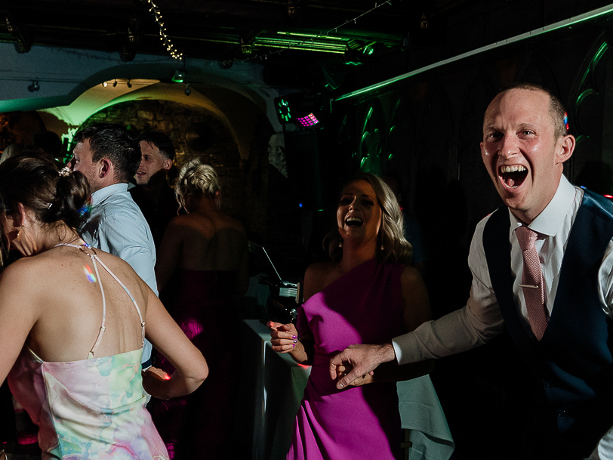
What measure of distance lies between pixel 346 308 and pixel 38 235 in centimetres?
112

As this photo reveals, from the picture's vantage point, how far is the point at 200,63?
27.6ft

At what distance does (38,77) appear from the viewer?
26.2ft

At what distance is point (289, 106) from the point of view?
8316 millimetres

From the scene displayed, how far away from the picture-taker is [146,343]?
290 centimetres

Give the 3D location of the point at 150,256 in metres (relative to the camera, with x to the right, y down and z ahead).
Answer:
(-0.63, 0.10, 2.79)

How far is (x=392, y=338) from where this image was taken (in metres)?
2.37

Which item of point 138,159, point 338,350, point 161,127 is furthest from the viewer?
point 161,127

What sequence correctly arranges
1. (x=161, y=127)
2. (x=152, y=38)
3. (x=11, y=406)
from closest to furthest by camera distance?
(x=11, y=406), (x=152, y=38), (x=161, y=127)

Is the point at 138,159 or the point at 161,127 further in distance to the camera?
the point at 161,127

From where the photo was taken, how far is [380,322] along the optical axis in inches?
94.5

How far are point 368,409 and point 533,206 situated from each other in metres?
0.90

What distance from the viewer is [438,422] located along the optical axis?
11.9 ft

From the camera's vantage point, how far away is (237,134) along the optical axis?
37.5 ft

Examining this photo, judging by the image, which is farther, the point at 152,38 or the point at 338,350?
the point at 152,38

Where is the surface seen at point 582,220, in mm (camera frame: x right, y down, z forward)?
(696, -24, 1694)

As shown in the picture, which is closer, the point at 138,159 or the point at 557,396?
the point at 557,396

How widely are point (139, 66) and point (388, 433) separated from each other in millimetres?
6936

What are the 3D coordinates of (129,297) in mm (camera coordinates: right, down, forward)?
(-446, 168, 1732)

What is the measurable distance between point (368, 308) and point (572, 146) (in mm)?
945

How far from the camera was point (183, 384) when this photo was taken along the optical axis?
6.31ft

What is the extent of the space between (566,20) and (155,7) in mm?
3270

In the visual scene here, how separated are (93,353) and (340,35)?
5.75 m
